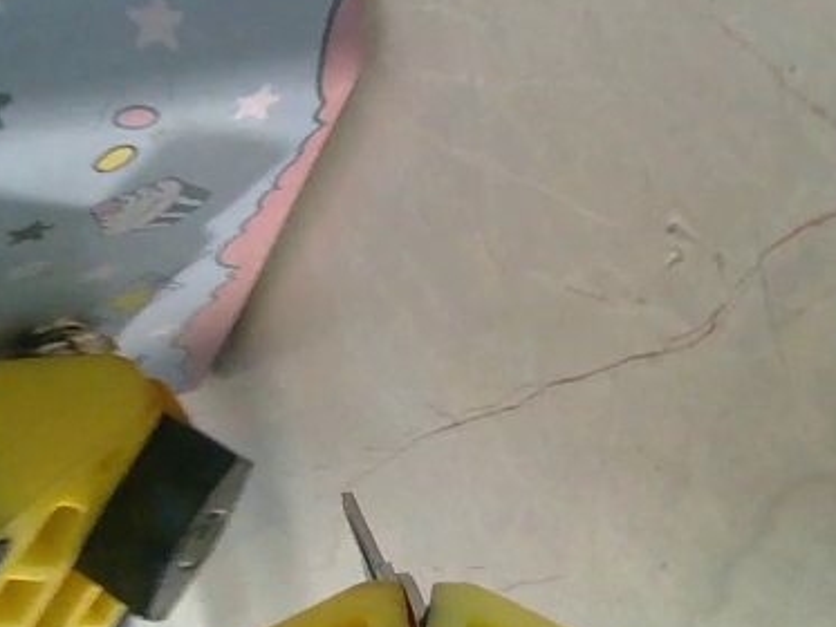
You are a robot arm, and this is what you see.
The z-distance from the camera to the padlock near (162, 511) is 14.9 centimeters.
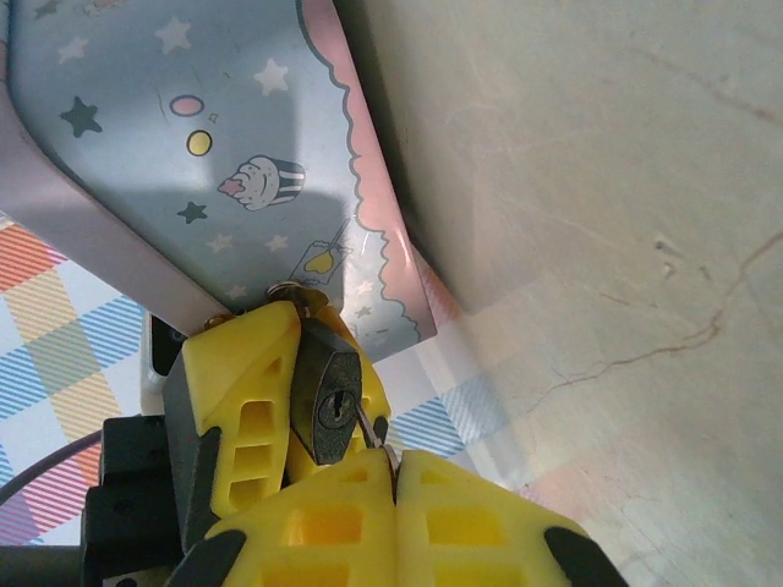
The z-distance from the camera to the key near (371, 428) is 14.7 centimeters.
